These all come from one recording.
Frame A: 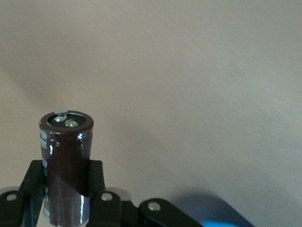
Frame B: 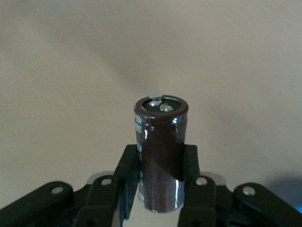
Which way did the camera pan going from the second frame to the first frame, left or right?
right

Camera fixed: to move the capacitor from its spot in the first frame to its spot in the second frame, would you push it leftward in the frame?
no

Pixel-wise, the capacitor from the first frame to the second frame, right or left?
right

